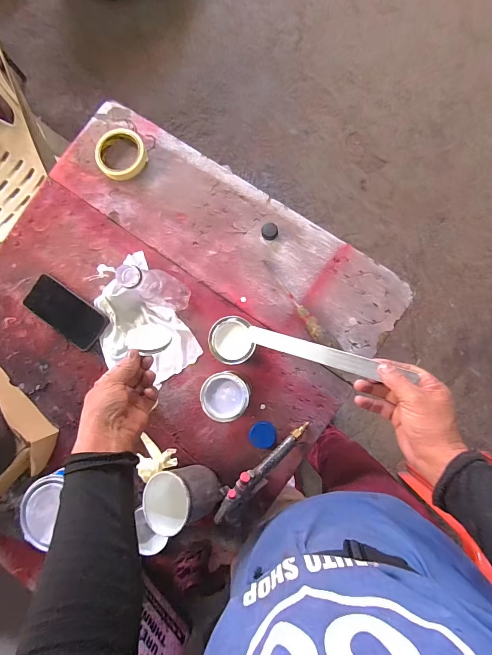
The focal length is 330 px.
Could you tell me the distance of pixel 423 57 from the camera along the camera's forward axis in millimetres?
1311

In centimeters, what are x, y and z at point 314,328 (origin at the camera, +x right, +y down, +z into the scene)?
(11.4, 0.2, 54.2)

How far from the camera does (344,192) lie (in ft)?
4.086

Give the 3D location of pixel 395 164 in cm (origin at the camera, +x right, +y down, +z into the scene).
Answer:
(56.8, -62.0, 123.9)

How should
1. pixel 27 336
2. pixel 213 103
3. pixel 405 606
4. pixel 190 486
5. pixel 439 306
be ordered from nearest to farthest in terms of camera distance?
1. pixel 405 606
2. pixel 190 486
3. pixel 27 336
4. pixel 439 306
5. pixel 213 103

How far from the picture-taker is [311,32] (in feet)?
4.558

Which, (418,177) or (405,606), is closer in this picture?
(405,606)

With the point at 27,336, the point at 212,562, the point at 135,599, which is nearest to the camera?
the point at 135,599

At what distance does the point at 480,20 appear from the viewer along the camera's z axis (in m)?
1.319

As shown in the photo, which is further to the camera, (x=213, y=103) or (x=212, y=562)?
(x=213, y=103)

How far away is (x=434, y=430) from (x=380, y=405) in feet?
0.268

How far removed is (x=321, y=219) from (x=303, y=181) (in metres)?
0.165

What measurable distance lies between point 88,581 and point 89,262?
514mm

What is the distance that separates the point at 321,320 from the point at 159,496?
0.368 metres

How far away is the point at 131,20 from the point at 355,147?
1.205m

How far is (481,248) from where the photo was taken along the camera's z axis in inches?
46.94

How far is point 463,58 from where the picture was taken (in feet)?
4.249

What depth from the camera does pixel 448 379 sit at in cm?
115.4

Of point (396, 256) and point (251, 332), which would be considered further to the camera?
point (396, 256)

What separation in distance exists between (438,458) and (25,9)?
234.1 cm

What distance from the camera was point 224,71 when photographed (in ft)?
4.557

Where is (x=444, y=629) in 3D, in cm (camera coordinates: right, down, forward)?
(12.3, 18.7, 20.2)

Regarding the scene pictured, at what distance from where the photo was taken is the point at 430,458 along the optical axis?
0.345 metres
